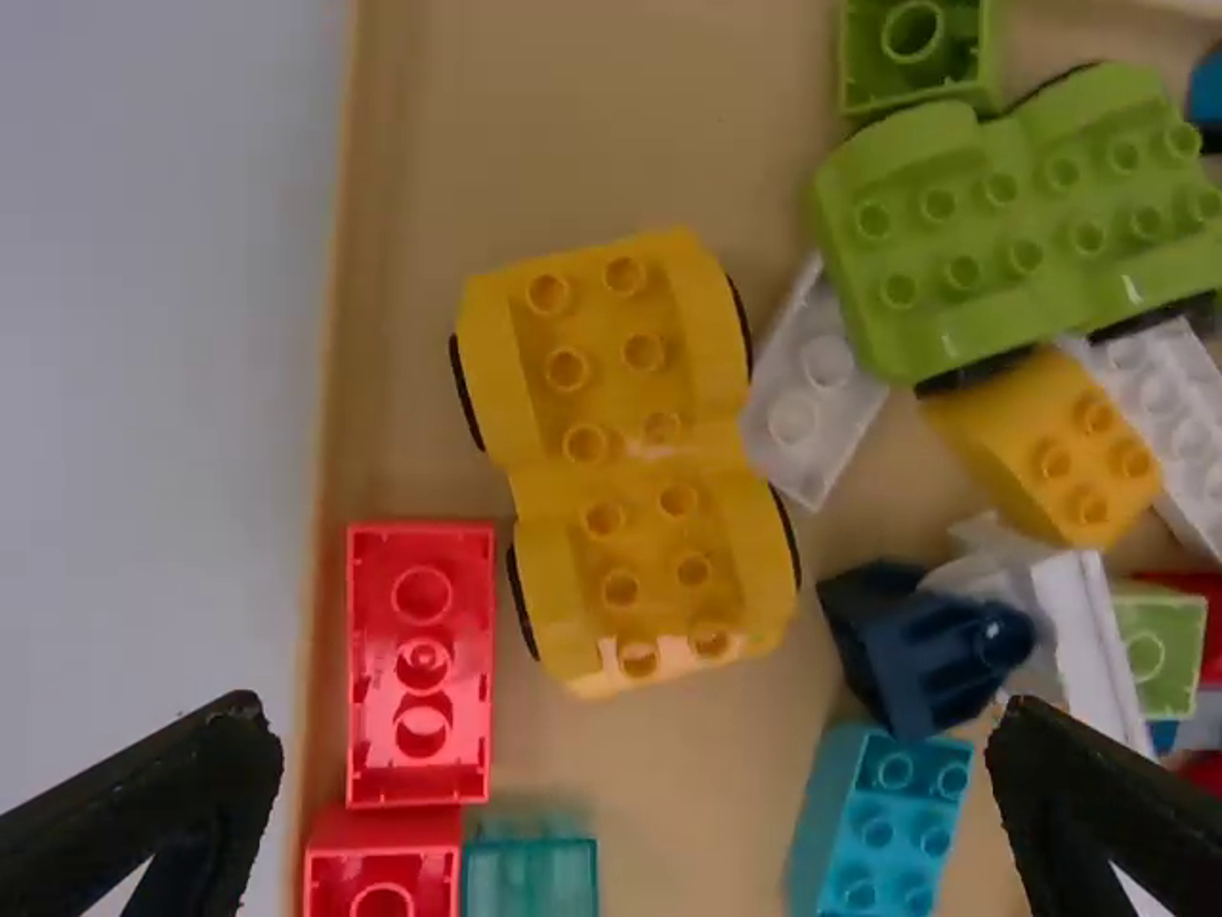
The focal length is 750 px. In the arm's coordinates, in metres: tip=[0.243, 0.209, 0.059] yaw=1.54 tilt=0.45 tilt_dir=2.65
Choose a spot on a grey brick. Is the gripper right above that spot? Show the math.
Grey brick: pixel (812, 392)
Going straight down, the gripper lands at: (568, 613)
Gap right in the picture ≈ 0.061 m
Gap up in the picture ≈ 0.047 m
Picture right, in the arm's axes = (cos(yaw), sin(yaw)) = (cos(1.54), sin(1.54)) = (0.031, 1.000)
Picture up, in the arm's axes = (-sin(yaw), cos(yaw)) = (-1.000, 0.031)
Move = gap right × picture right + gap up × picture up = 0.061 × (0.031, 1.000) + 0.047 × (-1.000, 0.031) = (-0.045, 0.062) m
Target = tip + move = (0.243, 0.209) + (-0.045, 0.062) = (0.198, 0.271) m
Distance to move = √((-0.045)² + 0.062²) = 0.077 m
Lined up (within 0.02 m)? 0.077 ≥ 0.02, so no
